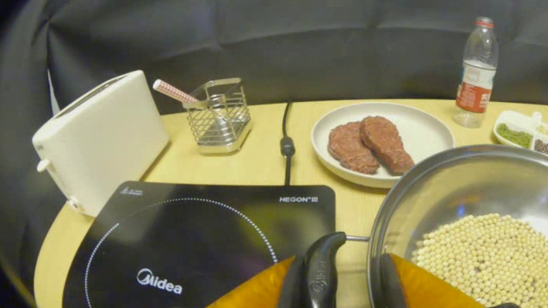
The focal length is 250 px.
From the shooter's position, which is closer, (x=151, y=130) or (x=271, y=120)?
(x=151, y=130)

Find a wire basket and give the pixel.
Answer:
(221,114)

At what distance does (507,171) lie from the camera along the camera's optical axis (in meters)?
0.167

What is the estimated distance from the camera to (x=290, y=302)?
9.5 cm

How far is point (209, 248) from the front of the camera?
190 millimetres

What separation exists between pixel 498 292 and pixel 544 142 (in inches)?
13.68

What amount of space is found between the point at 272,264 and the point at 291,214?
0.055 meters

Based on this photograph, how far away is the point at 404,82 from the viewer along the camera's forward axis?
0.467 metres

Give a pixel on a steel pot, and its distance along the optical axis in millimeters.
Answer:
[508, 180], 167 millimeters

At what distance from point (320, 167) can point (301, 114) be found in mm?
184

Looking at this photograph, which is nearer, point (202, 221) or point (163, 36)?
point (202, 221)

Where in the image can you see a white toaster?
(102, 137)

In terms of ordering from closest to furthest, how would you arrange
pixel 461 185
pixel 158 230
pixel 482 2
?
pixel 461 185, pixel 158 230, pixel 482 2

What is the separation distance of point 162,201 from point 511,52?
749 mm

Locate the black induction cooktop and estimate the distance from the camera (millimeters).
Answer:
[191,242], 199 millimeters

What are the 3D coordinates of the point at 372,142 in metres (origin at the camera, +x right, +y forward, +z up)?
(0.134, 0.320, 0.018)

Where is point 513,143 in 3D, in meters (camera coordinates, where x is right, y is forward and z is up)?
(0.365, 0.249, 0.018)

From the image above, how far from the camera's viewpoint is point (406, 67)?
1.463 feet

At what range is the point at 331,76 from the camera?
495 mm

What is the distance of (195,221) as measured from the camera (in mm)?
218

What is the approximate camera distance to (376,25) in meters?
0.408
